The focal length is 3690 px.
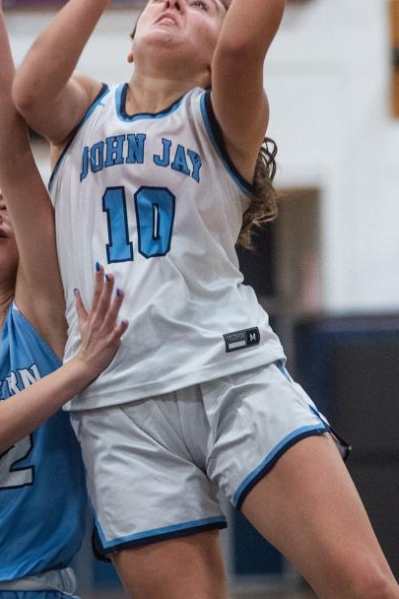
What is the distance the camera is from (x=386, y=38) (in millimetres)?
27689

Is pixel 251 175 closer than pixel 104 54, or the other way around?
pixel 251 175

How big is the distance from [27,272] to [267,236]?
22230mm

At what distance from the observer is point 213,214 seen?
22.0 ft

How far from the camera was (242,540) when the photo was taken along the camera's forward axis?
28.9 m

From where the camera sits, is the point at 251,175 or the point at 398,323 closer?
the point at 251,175

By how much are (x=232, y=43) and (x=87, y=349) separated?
589 mm

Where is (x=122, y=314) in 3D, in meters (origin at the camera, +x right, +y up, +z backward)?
(-0.14, -0.03, -6.57)

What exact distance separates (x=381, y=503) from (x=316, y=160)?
2.62 metres

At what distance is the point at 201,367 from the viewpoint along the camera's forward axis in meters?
6.52

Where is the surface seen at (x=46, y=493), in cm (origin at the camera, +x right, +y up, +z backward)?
(-28, -35, -666)

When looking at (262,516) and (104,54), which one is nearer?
(262,516)

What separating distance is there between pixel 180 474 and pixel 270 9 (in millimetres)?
842

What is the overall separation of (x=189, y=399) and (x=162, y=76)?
0.70 meters

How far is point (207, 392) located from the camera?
654cm

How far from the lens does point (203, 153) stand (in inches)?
264

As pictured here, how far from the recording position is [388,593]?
20.6 feet

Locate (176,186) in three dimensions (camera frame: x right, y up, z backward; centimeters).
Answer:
(-4, 20, -664)

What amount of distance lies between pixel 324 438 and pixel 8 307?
31.4 inches

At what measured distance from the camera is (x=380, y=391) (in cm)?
2709

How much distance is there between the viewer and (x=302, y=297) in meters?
28.9
